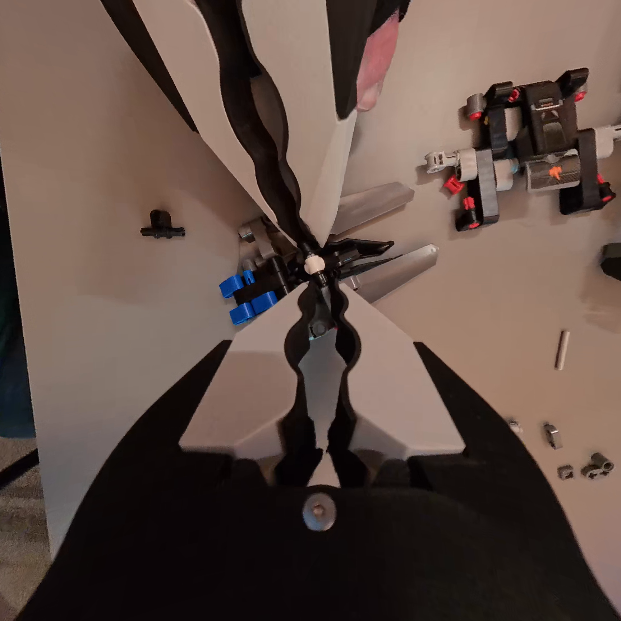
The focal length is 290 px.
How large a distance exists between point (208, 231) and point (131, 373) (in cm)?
10.4

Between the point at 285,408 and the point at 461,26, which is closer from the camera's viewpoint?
the point at 285,408

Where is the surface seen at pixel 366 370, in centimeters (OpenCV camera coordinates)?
(1.6, 1.7, 8.3)

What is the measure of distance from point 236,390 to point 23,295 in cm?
19.3

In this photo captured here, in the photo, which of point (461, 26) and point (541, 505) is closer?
point (541, 505)

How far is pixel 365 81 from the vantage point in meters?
0.115

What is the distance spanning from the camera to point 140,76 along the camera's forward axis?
15.9 centimetres

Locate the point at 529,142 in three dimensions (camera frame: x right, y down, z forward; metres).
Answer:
(0.104, -0.080, 0.133)

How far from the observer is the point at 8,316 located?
234mm

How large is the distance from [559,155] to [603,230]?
60 millimetres

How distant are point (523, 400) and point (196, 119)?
0.228 meters

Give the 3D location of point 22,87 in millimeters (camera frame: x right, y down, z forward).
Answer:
(-155, -120, 164)

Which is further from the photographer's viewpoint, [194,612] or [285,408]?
[285,408]

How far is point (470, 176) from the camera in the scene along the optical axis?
14.5cm

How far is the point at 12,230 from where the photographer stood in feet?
0.586

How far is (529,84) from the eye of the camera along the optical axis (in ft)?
0.448

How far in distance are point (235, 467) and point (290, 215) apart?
10.9 cm

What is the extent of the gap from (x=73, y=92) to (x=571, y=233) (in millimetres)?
284

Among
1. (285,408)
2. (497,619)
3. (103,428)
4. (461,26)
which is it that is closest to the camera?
(497,619)

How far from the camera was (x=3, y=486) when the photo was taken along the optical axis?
543mm

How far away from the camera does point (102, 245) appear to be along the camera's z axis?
0.177 m

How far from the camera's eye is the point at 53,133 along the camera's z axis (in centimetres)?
16.7

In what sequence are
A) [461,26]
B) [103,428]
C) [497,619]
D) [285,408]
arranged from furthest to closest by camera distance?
[103,428] → [461,26] → [285,408] → [497,619]
